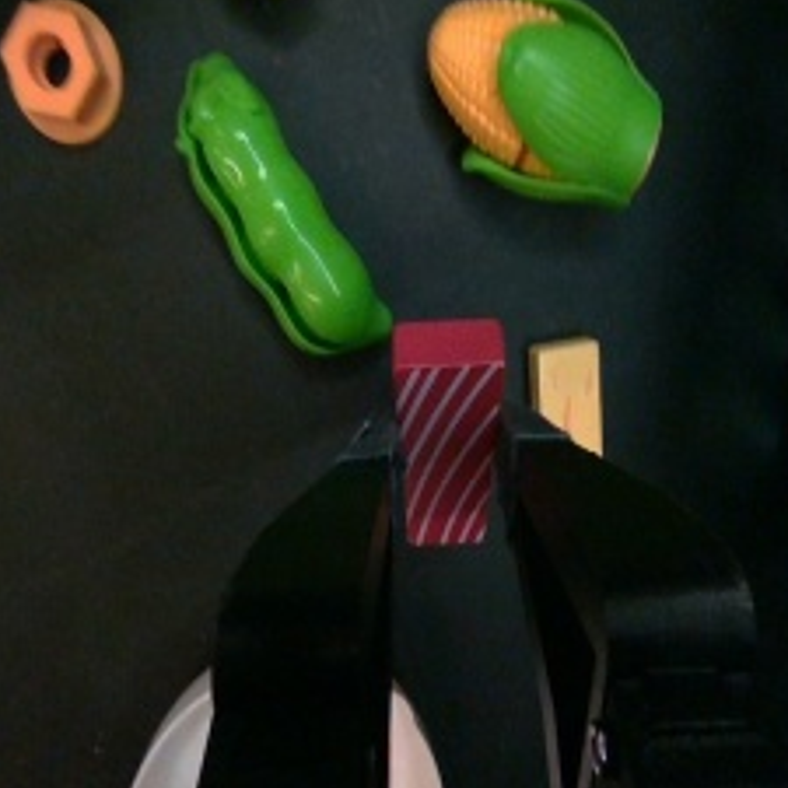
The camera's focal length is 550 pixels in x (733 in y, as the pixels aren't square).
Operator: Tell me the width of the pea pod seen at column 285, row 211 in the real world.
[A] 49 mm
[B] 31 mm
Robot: [B]
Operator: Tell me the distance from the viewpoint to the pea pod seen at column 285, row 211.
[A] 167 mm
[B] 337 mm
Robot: [A]
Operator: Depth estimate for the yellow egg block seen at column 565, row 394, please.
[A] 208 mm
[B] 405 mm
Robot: [A]
